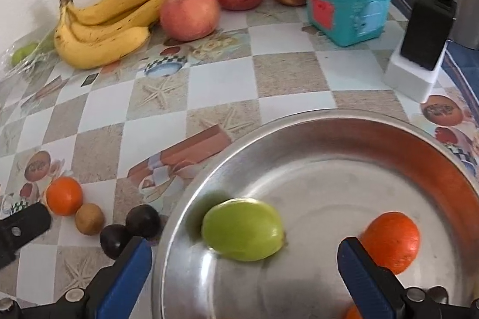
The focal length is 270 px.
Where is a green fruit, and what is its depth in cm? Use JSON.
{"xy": [244, 229], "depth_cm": 14.9}
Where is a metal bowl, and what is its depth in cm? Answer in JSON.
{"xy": [332, 170], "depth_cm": 18.8}
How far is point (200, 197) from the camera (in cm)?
16.7
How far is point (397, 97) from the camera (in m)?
0.213
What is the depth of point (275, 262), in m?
0.168
